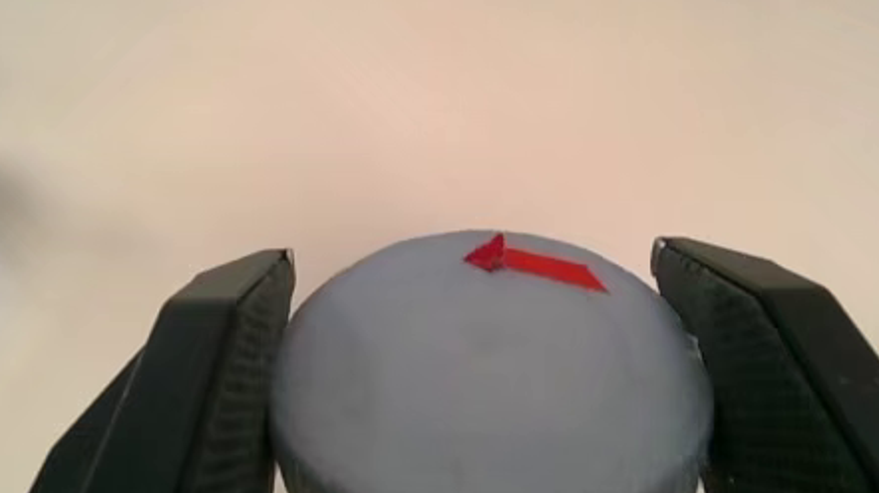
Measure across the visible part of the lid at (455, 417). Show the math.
Actual span ≈ 4.4 cm
Edge pixels: (271, 417), (712, 417)
Span in the image = 712 − 271 = 441 px
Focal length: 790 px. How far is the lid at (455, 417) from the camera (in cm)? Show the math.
Distance from the camera = focal length × actual span / span in the image = 790 × 4.4 / 441 = 7.9 cm
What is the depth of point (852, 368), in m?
0.066
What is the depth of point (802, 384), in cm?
6.5
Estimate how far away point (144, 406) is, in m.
0.065
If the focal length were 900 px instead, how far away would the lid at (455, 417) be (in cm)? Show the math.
Distance from the camera = focal length × actual span / span in the image = 900 × 4.4 / 441 = 9.0 cm
